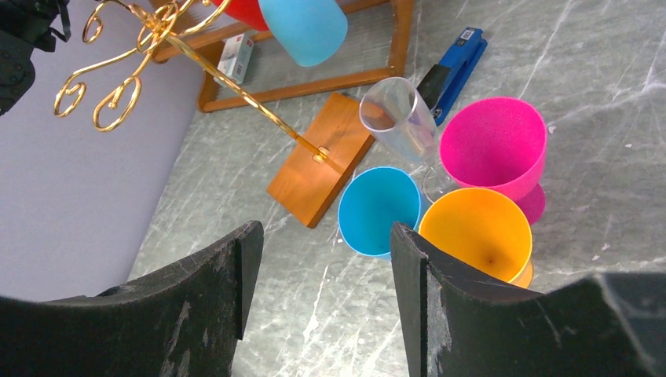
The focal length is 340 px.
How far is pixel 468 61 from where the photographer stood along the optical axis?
0.484m

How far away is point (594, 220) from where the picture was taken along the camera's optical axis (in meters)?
0.362

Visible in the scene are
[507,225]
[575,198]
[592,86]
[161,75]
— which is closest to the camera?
[507,225]

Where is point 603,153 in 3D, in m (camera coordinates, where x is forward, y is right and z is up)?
(0.377, 0.296, 0.037)

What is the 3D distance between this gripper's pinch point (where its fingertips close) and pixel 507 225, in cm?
20.4

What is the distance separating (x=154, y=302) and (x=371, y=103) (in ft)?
0.887

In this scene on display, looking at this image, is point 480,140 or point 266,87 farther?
point 266,87

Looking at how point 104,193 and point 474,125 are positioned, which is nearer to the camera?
point 474,125

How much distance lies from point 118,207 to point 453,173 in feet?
2.394

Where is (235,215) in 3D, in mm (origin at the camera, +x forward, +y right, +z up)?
(642, -196, -54)

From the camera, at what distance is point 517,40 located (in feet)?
1.553

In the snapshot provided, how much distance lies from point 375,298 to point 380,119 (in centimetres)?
25.1

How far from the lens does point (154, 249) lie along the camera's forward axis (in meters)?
0.740

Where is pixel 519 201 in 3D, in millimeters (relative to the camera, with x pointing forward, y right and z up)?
(395, 211, -17)

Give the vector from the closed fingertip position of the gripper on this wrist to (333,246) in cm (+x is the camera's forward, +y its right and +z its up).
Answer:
(36.4, -0.3, -7.1)

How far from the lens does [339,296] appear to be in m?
0.481

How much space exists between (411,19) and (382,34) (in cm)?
5.6

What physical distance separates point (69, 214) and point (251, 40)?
521 mm

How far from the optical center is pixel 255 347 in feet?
1.715

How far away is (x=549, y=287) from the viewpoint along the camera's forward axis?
1.188 ft

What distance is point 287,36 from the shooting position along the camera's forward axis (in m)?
0.373

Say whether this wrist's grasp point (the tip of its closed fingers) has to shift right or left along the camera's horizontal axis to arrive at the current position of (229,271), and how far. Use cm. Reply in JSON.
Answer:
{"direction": "left", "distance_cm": 2.9}

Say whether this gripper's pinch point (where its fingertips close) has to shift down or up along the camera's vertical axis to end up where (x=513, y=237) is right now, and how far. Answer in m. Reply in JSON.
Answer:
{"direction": "down", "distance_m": 0.025}

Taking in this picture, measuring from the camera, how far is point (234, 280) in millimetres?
113

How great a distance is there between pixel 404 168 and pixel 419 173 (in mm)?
25

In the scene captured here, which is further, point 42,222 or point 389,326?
point 42,222

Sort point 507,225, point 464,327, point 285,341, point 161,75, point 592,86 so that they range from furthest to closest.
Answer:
1. point 161,75
2. point 285,341
3. point 592,86
4. point 507,225
5. point 464,327
